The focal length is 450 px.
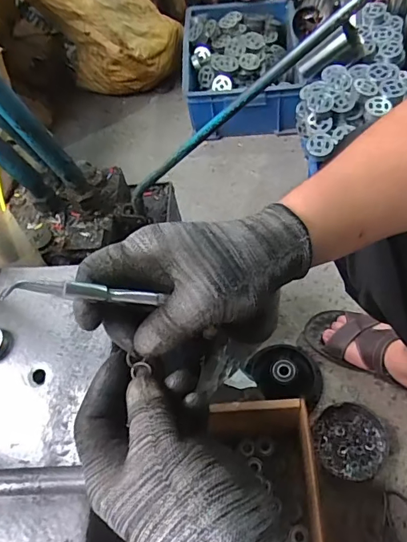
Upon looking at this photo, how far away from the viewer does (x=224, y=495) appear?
0.236m

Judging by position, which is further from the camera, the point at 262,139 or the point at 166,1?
the point at 166,1

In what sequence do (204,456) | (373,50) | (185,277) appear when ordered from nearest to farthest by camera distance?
(204,456) → (185,277) → (373,50)

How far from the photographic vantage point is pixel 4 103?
1.571 feet

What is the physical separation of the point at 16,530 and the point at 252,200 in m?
0.905

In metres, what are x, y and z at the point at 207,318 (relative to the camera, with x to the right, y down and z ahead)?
(0.004, 0.029, 0.272)

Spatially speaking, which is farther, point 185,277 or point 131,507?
point 185,277

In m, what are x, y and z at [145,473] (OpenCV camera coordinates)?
(-0.030, 0.108, 0.243)

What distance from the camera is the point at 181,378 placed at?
0.297 m

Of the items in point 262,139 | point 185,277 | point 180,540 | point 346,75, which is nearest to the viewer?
point 180,540

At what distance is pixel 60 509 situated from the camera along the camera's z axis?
36.0cm

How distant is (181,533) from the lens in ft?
0.741

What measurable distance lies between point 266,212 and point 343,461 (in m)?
0.595

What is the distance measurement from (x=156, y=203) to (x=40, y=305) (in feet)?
1.167

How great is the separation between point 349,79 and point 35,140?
2.242 ft

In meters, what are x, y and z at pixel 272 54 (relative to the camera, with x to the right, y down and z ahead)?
(0.190, -0.576, 1.195)

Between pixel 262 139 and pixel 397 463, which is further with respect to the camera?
pixel 262 139

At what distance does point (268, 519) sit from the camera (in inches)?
9.70

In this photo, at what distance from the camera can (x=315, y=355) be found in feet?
2.832

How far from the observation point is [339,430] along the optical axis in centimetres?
77.1

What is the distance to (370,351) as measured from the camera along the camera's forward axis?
0.809m

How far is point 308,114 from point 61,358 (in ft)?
2.348

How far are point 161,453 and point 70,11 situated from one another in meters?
1.109
